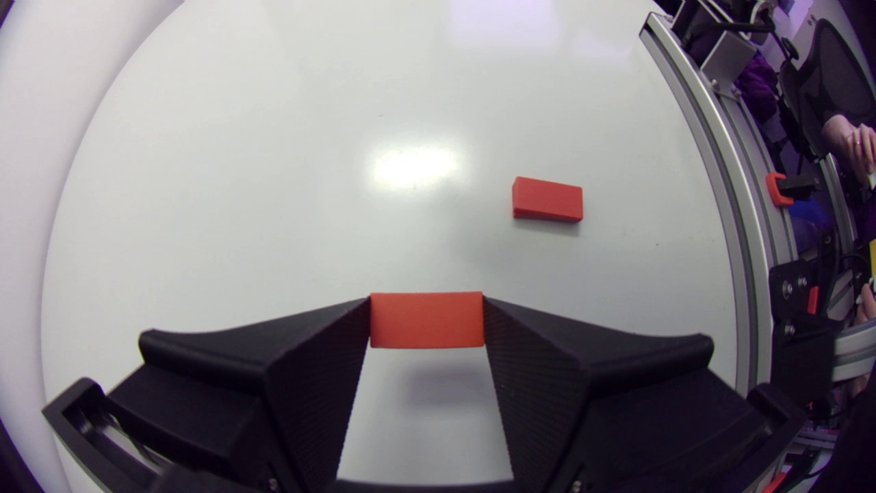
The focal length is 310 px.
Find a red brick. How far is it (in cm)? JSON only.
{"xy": [426, 329], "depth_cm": 13.7}
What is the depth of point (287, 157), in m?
0.20
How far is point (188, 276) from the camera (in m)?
0.17
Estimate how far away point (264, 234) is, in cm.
18.2
